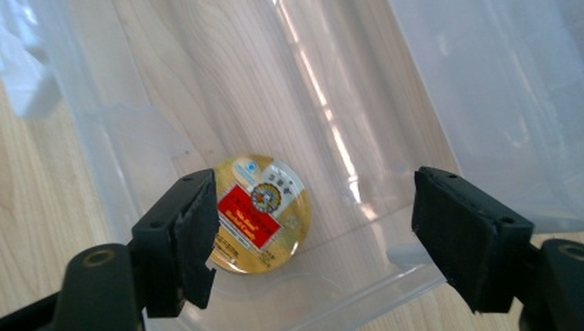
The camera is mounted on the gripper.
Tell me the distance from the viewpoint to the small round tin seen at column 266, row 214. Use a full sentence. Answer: The estimated depth of the small round tin seen at column 266, row 214 from the camera is 17.8 cm.
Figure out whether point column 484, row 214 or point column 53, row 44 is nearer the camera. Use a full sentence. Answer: Comparing point column 53, row 44 with point column 484, row 214, the nearer to the camera is point column 484, row 214.
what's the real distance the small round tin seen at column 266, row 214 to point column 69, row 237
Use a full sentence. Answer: The estimated distance from point column 69, row 237 to the small round tin seen at column 266, row 214 is 12.2 cm.
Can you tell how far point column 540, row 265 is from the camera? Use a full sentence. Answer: From the viewpoint of this photo, point column 540, row 265 is 6.3 cm away.
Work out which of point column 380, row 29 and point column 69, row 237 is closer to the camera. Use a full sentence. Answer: Comparing how far point column 380, row 29 and point column 69, row 237 are from the camera, the nearer is point column 69, row 237.
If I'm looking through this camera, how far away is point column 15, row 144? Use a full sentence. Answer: The camera sees point column 15, row 144 at a depth of 18.2 cm.
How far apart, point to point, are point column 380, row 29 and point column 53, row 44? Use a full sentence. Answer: The estimated distance from point column 53, row 44 to point column 380, row 29 is 22.6 cm.
